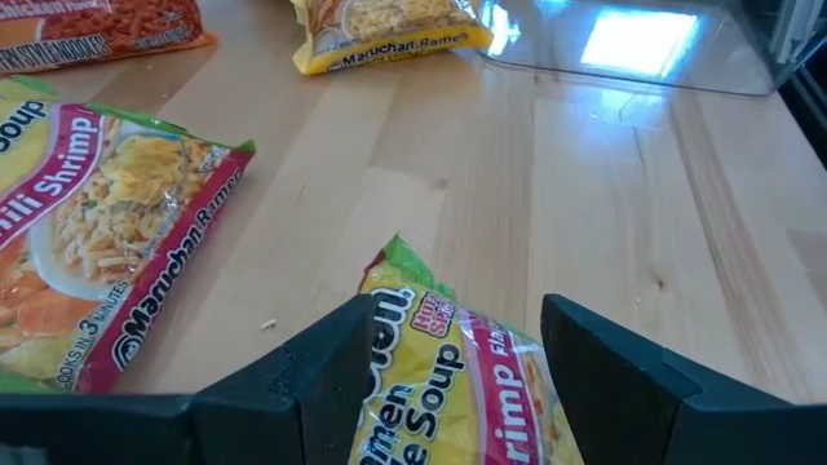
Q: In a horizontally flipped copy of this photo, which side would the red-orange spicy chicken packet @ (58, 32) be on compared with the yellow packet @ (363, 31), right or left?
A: right
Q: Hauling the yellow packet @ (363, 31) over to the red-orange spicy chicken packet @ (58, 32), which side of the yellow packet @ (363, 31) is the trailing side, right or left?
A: right
